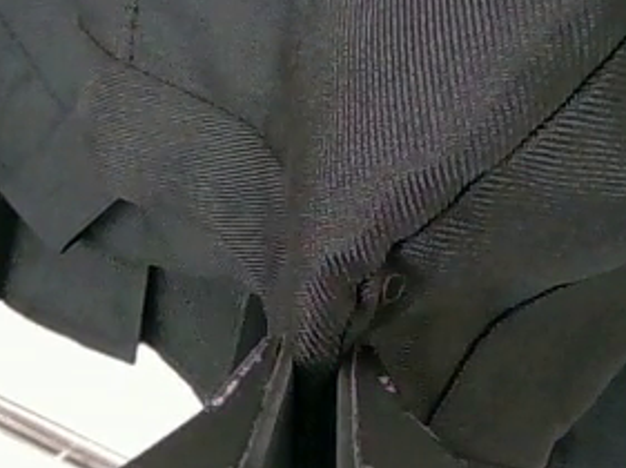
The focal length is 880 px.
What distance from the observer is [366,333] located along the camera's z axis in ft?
0.432

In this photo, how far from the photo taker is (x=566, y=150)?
0.435 feet

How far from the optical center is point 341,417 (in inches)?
4.21

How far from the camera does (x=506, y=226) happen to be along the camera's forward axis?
0.135 metres

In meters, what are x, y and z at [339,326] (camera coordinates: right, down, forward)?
(0.004, 0.014, 0.129)

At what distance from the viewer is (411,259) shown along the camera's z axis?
0.438ft

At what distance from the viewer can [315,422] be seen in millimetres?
129

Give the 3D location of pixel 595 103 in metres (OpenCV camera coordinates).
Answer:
(0.043, -0.020, 0.131)

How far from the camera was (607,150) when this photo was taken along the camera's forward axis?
0.132 metres

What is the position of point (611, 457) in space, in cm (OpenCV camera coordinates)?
(9.0, 6.8, 25.6)

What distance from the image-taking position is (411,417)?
0.345 ft

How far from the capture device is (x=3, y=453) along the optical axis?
0.503 meters
